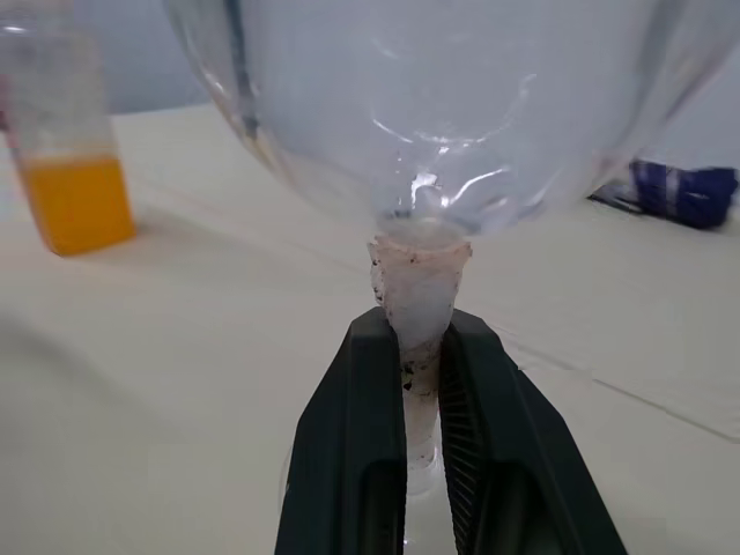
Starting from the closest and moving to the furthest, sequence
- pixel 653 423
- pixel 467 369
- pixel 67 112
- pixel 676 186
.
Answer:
pixel 467 369 → pixel 653 423 → pixel 67 112 → pixel 676 186

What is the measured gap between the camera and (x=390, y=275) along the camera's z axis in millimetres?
78

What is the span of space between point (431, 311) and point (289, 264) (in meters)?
0.247

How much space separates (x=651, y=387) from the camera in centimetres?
23.4

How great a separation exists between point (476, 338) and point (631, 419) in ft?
0.604

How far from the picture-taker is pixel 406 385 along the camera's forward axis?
8.6cm

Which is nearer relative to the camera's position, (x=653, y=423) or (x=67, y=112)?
(x=653, y=423)

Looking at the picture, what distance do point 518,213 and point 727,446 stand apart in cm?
20.3

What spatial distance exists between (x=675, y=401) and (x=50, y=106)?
0.382m

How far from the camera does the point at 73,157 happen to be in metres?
0.286

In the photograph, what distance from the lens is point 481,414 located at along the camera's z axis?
0.214ft

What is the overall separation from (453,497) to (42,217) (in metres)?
0.321

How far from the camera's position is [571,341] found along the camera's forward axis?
266 mm

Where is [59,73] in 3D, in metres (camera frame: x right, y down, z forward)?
(-0.175, -0.118, 0.261)

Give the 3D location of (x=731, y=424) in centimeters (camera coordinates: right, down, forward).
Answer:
(17.7, 7.1, 21.5)

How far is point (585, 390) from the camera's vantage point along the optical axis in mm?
231

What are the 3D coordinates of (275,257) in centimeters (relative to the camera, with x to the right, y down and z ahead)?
(-6.1, -1.4, 32.6)

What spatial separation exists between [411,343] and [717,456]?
0.199 meters

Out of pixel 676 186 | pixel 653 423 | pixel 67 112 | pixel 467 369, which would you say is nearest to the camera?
pixel 467 369

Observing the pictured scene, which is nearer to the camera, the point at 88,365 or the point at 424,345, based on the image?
the point at 424,345

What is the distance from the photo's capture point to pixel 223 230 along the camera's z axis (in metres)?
0.356

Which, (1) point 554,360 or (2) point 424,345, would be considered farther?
(1) point 554,360

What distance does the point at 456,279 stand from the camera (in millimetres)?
79
